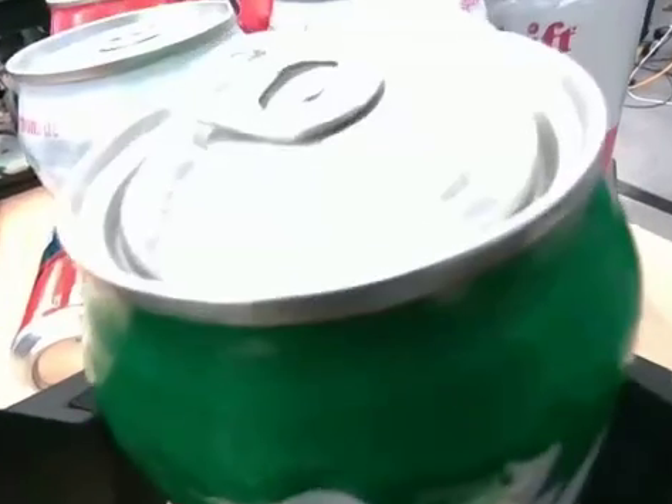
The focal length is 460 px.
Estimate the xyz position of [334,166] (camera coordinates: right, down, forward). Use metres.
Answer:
(0.000, -0.011, 0.061)

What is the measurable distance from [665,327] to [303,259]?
20.7 centimetres

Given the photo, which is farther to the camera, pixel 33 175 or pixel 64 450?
pixel 33 175

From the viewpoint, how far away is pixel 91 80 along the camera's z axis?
0.102 m

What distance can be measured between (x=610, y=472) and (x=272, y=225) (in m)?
0.071

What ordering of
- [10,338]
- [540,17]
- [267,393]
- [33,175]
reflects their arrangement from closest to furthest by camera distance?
[267,393] → [540,17] → [10,338] → [33,175]

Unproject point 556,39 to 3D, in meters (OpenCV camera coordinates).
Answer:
(0.070, -0.068, 0.148)

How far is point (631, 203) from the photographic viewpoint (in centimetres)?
163.7

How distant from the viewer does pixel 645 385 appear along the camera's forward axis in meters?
0.072

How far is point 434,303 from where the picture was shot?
0.165 ft

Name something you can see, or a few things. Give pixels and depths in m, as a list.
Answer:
- green can [364,354]: 0.050 m

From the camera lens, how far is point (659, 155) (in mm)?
1848

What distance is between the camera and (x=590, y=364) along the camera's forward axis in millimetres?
59

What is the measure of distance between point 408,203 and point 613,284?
0.029 meters

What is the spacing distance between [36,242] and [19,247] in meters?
0.014

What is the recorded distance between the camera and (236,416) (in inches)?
2.05

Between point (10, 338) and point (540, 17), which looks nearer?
point (540, 17)

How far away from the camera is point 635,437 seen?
0.241 feet
